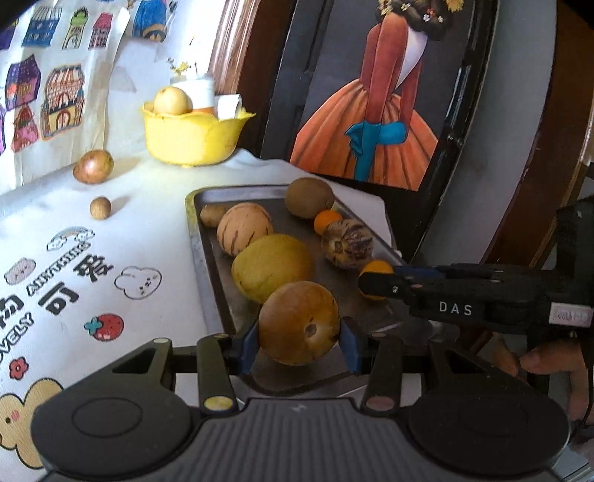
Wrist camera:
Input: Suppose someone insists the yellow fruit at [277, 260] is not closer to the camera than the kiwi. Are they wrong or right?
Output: wrong
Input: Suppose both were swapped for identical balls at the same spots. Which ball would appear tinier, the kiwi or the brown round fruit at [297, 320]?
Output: the kiwi
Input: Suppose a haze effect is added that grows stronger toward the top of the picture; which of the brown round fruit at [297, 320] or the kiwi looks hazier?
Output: the kiwi
